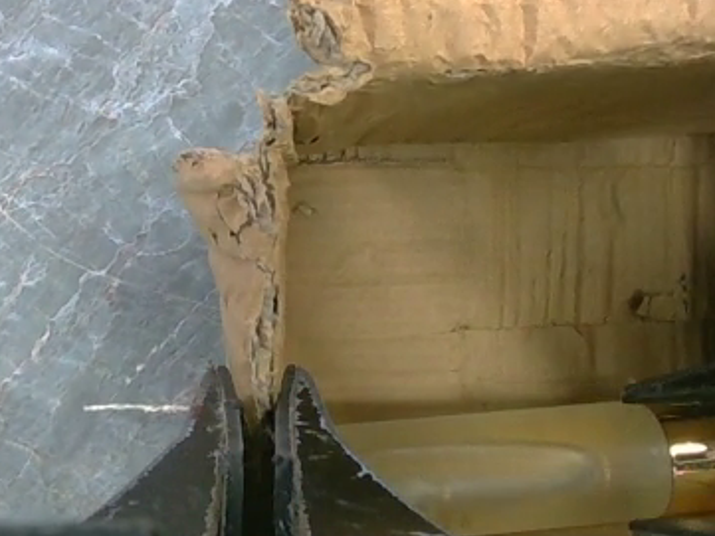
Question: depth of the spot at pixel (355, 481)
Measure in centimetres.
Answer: Roughly 9.2 centimetres

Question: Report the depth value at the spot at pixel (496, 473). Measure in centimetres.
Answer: Roughly 28.5 centimetres

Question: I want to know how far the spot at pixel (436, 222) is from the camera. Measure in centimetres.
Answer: Roughly 31.2 centimetres

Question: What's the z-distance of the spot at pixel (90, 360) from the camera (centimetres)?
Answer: Roughly 31.4 centimetres

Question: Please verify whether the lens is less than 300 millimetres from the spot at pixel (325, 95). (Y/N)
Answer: Y

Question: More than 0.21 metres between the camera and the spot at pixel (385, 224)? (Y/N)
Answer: Y

